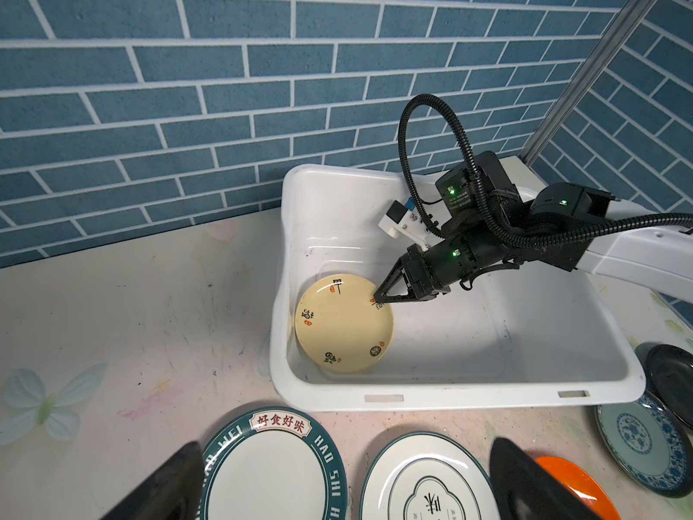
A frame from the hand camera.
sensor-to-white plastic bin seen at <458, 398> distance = 278 mm
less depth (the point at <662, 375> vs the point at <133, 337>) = the point at <133, 337>
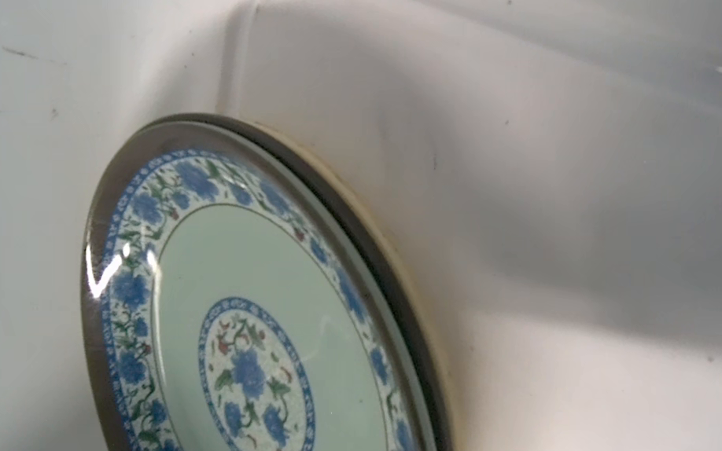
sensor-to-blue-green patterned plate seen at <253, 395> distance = 153 mm
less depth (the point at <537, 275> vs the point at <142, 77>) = the point at <537, 275>
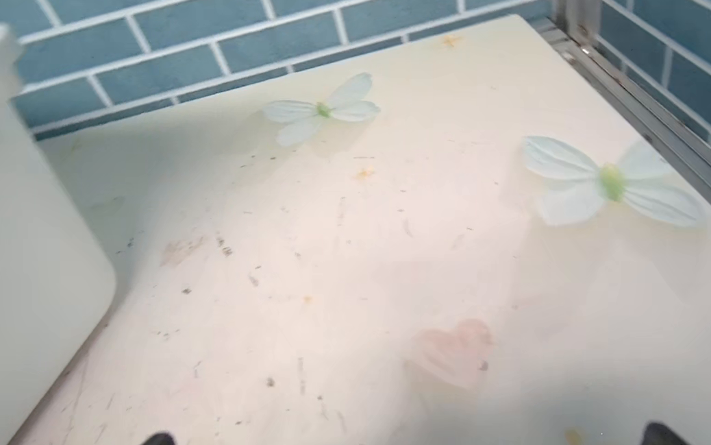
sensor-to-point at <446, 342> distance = 222 mm
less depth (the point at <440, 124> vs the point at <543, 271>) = the point at <543, 271>
